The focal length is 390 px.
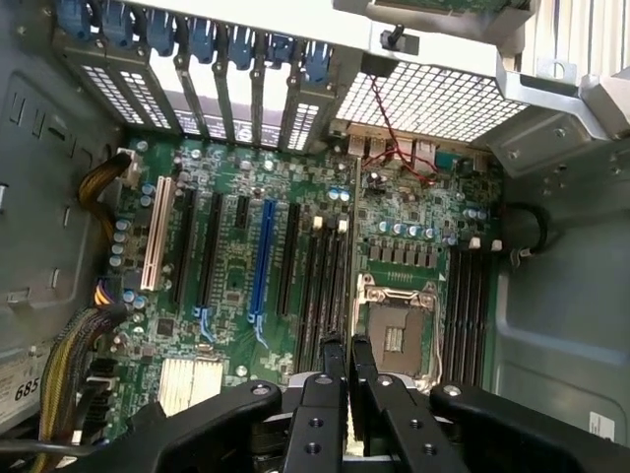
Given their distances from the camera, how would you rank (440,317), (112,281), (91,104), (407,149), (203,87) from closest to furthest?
(203,87) < (91,104) < (112,281) < (407,149) < (440,317)

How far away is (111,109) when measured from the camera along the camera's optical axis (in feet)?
0.89

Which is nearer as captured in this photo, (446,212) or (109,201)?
(109,201)

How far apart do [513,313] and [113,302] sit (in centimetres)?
30.8

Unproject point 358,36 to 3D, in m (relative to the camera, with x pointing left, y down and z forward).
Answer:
(-0.021, -0.094, 0.178)

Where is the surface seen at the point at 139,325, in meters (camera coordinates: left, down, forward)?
(0.133, 0.064, 0.293)

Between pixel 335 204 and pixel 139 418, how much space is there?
8.18 inches

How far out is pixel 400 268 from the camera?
0.33 meters

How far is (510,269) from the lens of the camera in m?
0.33

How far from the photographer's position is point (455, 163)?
34.0 centimetres

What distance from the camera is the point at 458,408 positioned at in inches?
3.80

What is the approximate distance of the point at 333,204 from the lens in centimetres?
32.4

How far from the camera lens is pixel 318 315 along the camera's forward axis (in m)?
0.31

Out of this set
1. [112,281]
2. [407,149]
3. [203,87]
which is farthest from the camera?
[407,149]

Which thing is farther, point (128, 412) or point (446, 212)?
point (446, 212)

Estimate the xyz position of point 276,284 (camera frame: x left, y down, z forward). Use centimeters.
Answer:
(3.0, 3.5, 31.1)

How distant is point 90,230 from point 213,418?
23.2 cm

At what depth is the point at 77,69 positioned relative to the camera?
215 millimetres

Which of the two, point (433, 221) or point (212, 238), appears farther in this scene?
point (433, 221)

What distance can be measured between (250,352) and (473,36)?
0.36 meters

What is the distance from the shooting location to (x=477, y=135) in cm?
29.3

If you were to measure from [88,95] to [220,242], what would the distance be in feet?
0.44

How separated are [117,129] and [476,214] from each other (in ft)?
0.99
